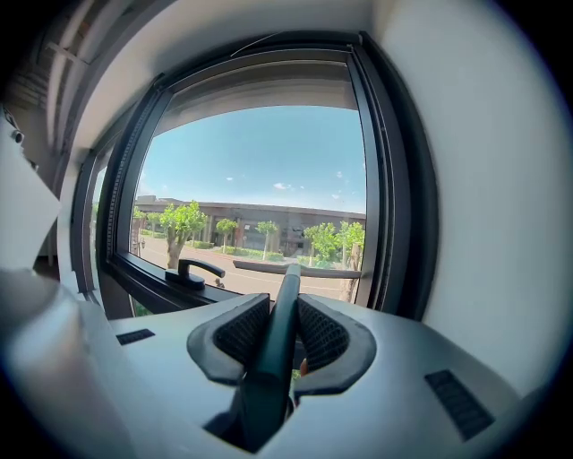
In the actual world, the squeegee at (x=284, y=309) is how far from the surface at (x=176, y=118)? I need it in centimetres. Looks like 100.0 centimetres.
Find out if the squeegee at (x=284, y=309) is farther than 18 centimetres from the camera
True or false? false
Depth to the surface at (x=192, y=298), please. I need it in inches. Roughly 9.4 inches.
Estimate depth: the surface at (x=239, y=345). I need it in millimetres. I'd say 63 millimetres.
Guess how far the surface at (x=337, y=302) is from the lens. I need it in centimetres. Approximately 8.5 centimetres.
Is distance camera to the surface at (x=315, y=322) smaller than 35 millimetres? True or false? false
